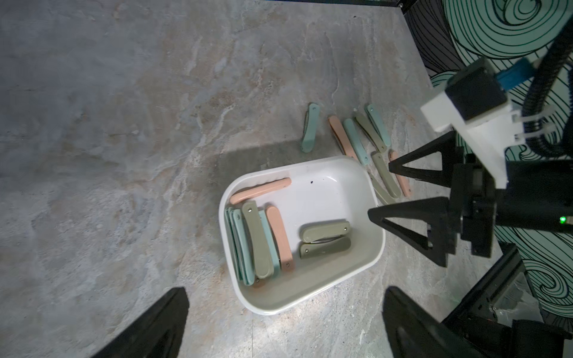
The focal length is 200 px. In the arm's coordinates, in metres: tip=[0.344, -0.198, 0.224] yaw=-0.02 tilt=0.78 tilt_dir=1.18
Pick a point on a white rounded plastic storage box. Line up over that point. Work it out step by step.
White rounded plastic storage box: pixel (329, 193)
Spot straight below the gripper: (233, 257)
Offset right in the image ≈ 0.171 m
Offset up in the image ≈ 0.099 m
Image right, in the arm's axes = (cos(yaw), sin(yaw)) = (cos(-0.02), sin(-0.02)) = (1.000, -0.020)
Image up, in the arm's axes = (-sin(yaw), cos(yaw)) = (0.020, 1.000)
Move = offset right × image right + offset up × image up = 0.171 × (1.000, -0.020) + 0.099 × (0.020, 1.000) = (0.173, 0.096) m
Goal = tip + move = (0.344, -0.198) + (0.173, 0.096) = (0.517, -0.102) m
Distance to move = √(0.173² + 0.096²) = 0.198 m
Already lined up (within 0.02 m)? 0.198 ≥ 0.02, so no
